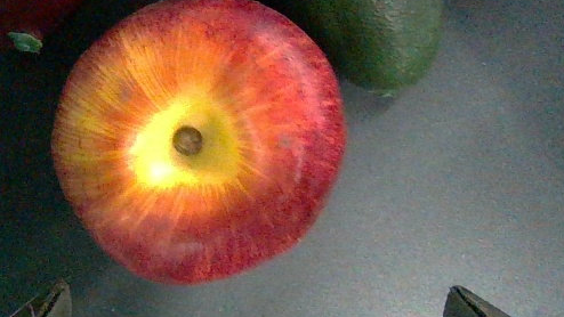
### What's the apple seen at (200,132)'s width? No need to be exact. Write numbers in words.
Three inches.

